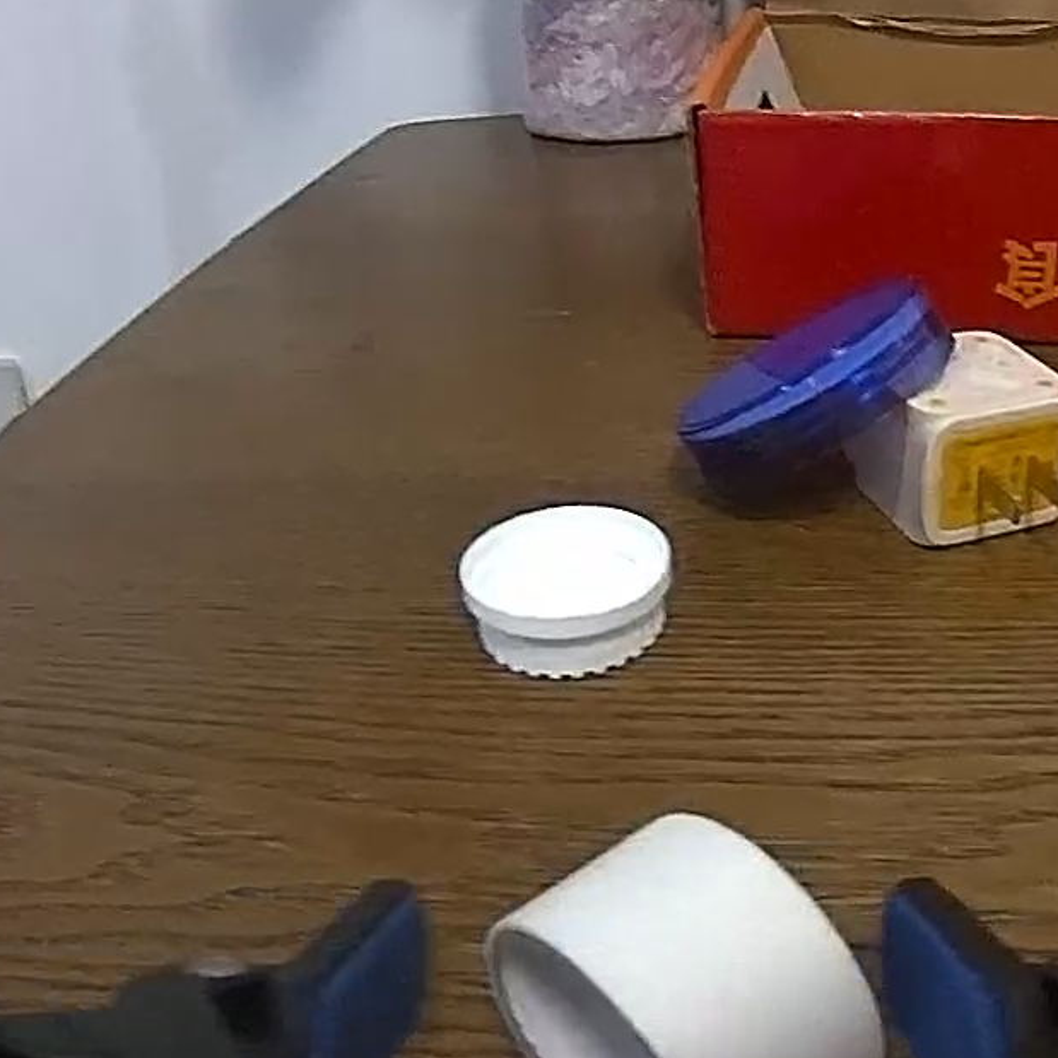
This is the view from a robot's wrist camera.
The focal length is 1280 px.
the white lid at (566,585) to the wooden table at (152,684) straight line (millimetres):
90
the wooden table at (152,684) z distance from camera (millimetres):
251
greater camera distance (the blue lid at (819,388), the white cylindrical cap at (691,1034)):
blue lid
the white lid at (566,585) grip opening (millimetres):
40
depth of the plug adapter at (981,462) (millimetres):
263
the plug adapter at (981,462) to the white cylindrical cap at (691,1034) straight line (millimetres):
169
